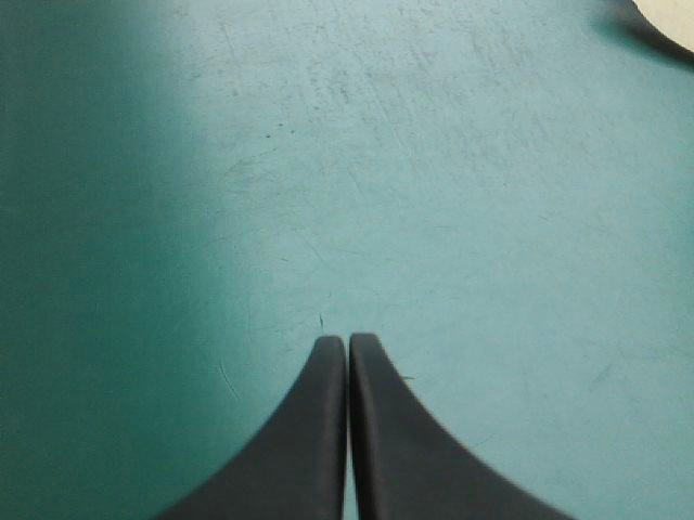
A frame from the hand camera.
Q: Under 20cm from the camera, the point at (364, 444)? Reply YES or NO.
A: YES
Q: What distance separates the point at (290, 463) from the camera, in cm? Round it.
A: Roughly 7cm.
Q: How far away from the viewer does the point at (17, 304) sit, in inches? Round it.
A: The depth is 11in.
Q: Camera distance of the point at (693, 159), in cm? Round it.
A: The depth is 35cm.
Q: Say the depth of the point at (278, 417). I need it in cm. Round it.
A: The point at (278, 417) sits about 8cm away.
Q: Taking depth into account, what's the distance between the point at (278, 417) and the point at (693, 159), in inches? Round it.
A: 15in
